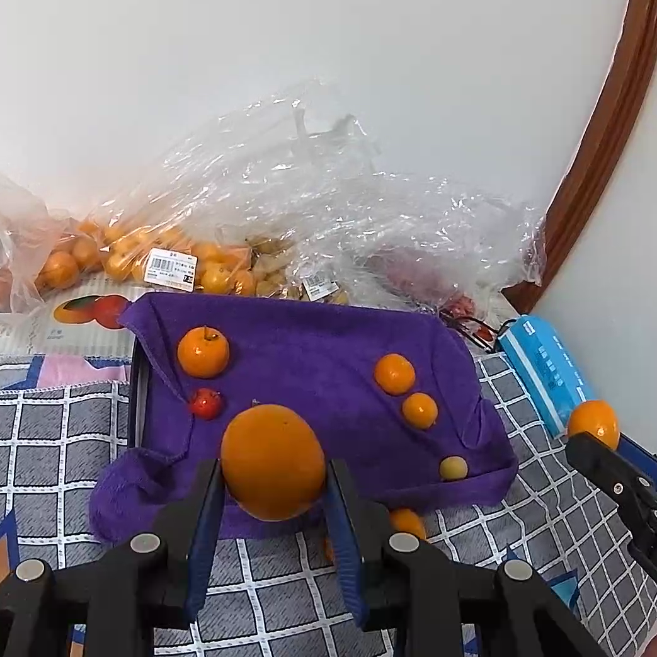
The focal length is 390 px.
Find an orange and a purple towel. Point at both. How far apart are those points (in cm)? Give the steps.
Orange: pixel (270, 452), depth ≈ 10.9 cm
Purple towel: pixel (308, 358), depth ≈ 37.2 cm
Difference in the image plane ≈ 5.0 cm
Depth difference = 37.2 - 10.9 = 26.3 cm
Total distance = √(difference in the image plane² + depth difference²) = √(5.0² + 26.3²) = 26.8 cm
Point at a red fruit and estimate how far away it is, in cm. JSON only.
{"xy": [207, 404], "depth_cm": 29.1}
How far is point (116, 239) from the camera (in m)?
0.374
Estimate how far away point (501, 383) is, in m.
0.417
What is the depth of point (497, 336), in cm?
48.1
